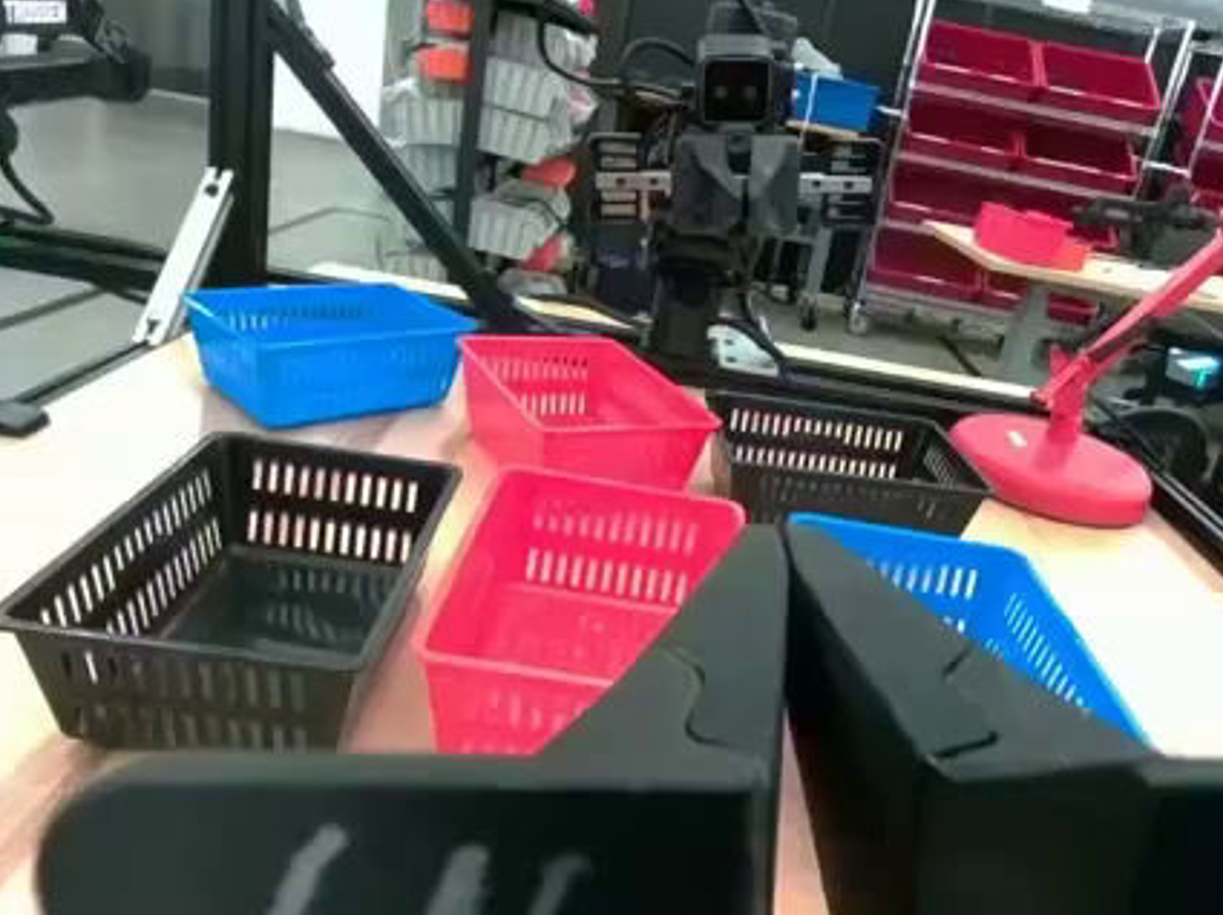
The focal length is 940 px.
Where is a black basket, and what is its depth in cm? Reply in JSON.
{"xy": [168, 602], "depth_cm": 35.8}
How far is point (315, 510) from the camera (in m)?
0.41
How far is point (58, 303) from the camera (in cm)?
277.2
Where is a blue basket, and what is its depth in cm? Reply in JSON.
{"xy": [320, 352], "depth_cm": 53.5}
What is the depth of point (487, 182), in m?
2.77
